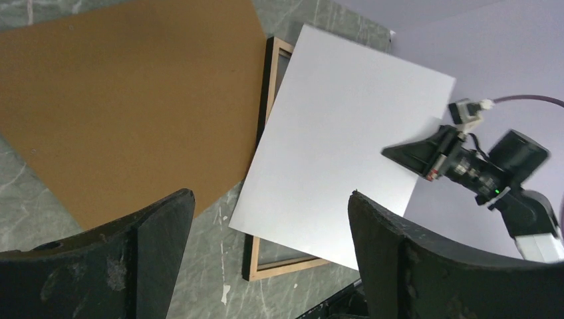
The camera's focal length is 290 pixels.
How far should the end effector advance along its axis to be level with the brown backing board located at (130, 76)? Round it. ~0.24 meters
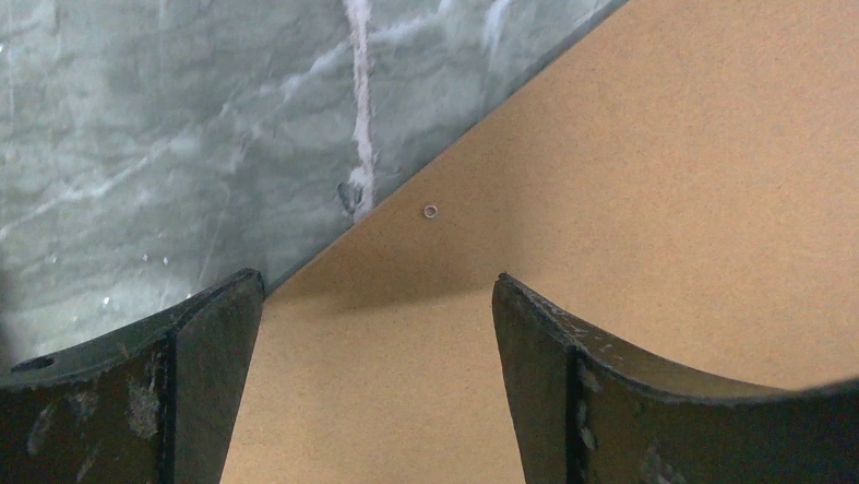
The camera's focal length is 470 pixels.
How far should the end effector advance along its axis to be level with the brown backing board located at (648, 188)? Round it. ~0.03 meters
